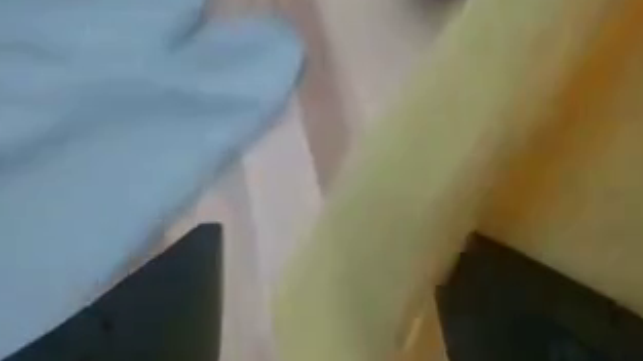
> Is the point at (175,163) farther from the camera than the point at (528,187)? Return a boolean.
True
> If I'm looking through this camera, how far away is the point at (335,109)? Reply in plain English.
The depth is 0.447 m.
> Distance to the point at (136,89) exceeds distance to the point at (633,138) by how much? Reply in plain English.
About 0.334 m further away.
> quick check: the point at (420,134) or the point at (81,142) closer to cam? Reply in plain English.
The point at (420,134) is closer.
